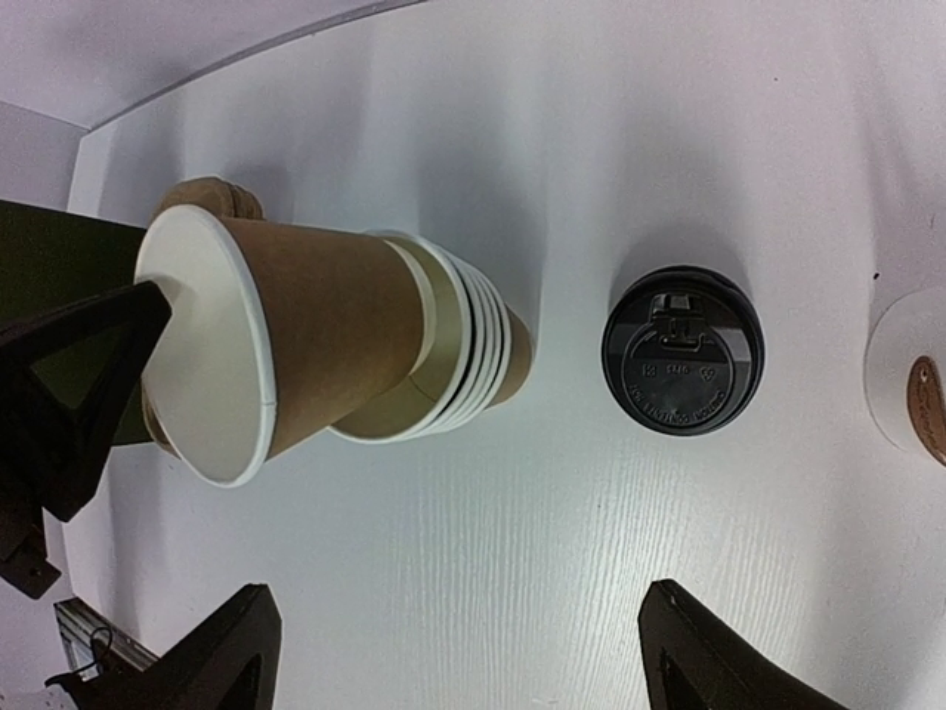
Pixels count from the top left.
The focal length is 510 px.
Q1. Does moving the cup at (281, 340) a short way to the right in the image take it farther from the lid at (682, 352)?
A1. no

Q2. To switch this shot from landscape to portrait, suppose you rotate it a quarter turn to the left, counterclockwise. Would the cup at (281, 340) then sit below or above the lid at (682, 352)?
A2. below

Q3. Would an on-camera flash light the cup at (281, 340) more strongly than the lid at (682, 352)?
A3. yes

